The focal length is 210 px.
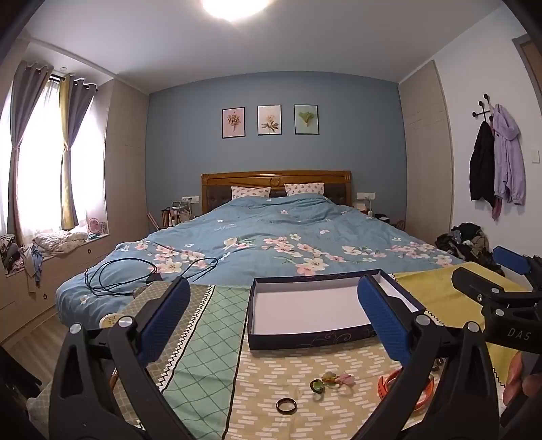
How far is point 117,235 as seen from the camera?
77.21 inches

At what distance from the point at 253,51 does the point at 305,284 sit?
2.390 m

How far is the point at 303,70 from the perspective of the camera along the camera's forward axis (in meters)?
2.201

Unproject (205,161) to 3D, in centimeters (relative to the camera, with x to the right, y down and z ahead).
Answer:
(-85.4, -71.8, 247.2)

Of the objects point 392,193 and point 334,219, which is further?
point 392,193

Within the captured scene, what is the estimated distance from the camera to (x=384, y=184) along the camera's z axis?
7.882 ft

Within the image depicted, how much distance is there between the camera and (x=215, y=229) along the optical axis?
48.57 inches

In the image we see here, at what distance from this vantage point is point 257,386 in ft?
0.614

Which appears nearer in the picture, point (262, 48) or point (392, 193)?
point (262, 48)

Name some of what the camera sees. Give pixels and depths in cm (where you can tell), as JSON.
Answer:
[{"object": "dark ring", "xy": [286, 405]}, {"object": "black cable", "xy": [136, 271]}, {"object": "blue floral duvet", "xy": [271, 244], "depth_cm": 88.3}, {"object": "orange band", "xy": [386, 386]}, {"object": "open dark-blue box", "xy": [307, 338], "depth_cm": 25.4}]

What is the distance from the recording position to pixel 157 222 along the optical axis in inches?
104.01

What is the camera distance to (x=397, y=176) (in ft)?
7.775

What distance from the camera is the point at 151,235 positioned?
115.7cm

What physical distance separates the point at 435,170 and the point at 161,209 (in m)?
3.468

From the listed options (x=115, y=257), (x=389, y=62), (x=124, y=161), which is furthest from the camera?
(x=124, y=161)

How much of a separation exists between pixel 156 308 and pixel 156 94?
11.150 feet

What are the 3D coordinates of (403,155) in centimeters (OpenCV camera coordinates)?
(173.8, -84.4, 231.4)

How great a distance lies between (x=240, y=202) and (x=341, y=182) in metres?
1.191
